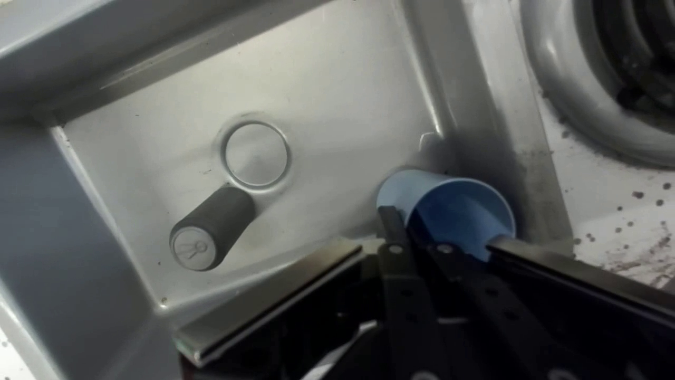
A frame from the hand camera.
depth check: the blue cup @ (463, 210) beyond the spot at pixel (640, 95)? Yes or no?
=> yes
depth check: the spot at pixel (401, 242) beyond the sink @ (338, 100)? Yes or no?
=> no
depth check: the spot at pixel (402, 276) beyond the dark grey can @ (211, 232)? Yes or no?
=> no
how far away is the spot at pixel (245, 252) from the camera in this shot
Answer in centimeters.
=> Its depth is about 24.4 centimeters.
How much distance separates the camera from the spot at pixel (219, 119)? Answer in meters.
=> The depth is 0.223 meters.
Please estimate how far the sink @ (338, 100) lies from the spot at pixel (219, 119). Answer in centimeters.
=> Approximately 7.0 centimeters.
